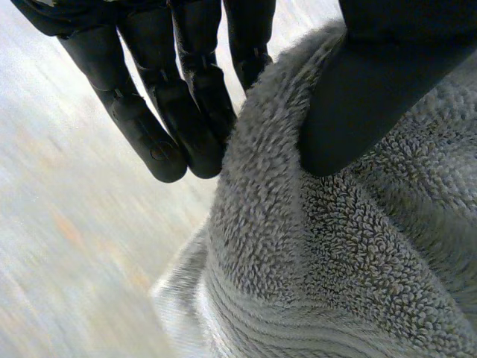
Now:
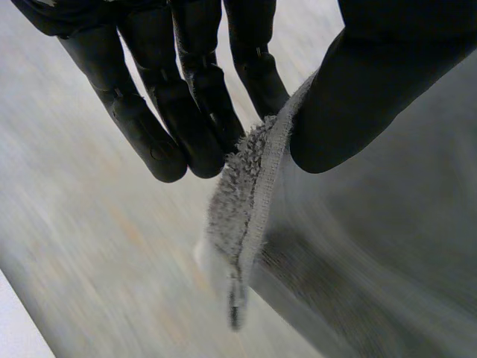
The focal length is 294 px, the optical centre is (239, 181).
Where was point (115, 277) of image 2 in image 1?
[48, 278]
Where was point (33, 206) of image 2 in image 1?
out of view
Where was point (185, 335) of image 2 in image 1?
[122, 341]
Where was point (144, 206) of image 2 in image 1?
[81, 202]
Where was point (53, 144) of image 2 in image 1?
out of view
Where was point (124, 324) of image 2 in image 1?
[56, 329]
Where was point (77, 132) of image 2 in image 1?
[9, 119]
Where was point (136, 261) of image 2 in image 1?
[70, 261]
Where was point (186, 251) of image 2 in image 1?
[125, 251]
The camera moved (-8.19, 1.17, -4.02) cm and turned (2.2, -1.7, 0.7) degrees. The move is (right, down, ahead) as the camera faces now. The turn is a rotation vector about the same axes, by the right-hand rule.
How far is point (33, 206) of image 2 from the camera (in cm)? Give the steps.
In image 1: out of view, so can't triangulate
Depth ≈ 57.0 cm
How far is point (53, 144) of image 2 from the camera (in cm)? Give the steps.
In image 1: out of view, so can't triangulate
Depth ≈ 59.4 cm
